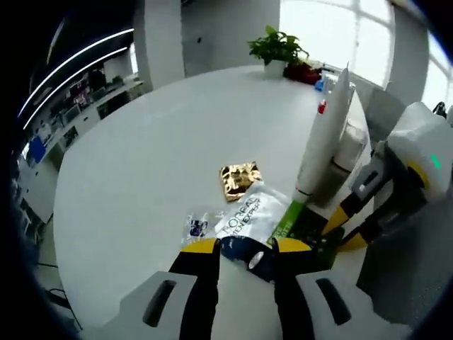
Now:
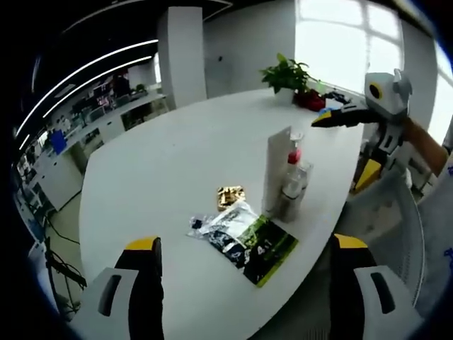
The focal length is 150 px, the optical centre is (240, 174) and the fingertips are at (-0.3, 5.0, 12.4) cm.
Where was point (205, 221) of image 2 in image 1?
[210, 221]
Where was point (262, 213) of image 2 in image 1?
[293, 198]
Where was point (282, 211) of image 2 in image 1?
[326, 191]
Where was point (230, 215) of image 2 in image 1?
[248, 207]
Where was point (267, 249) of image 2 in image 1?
[314, 249]
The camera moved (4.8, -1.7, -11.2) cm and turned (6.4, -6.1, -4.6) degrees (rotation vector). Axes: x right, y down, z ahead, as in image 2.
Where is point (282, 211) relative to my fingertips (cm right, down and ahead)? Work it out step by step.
Match in image 1: (326, 191)
Lens distortion: too large to triangulate
Depth ~ 27.0 cm
Right of the camera ~ 7.9 cm
Down from the camera ~ 6.9 cm
Offset = (right, down, depth) - fingertips = (7.9, 6.9, 27.0) - (-0.3, 5.0, 12.4) = (8.2, 1.9, 14.6) cm
Between the fingers? no
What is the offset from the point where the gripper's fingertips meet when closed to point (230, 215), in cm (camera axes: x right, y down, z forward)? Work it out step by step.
Match in image 1: (248, 207)
Lens distortion: small
Corrected for the turn = (248, 207) rotated by (-6.4, 6.1, 4.6) degrees = (261, 227)
Shift in x = 261 - 230 = 31 px
Pixels from centre = 261 - 240 = 21 px
Depth = (focal length * move right - pixels from centre * move ahead) / shift = (150 * 4.8 - 21 * (-11.2)) / 31 = (720 - (-235.2)) / 31 = 955.2 / 31 = 30.8 cm
Right of the camera ~ -2.2 cm
Down from the camera ~ 8.6 cm
Offset = (right, down, depth) - fingertips = (-2.2, 8.6, 30.8) - (-0.3, 5.0, 12.4) = (-1.9, 3.6, 18.4) cm
Between the fingers? no
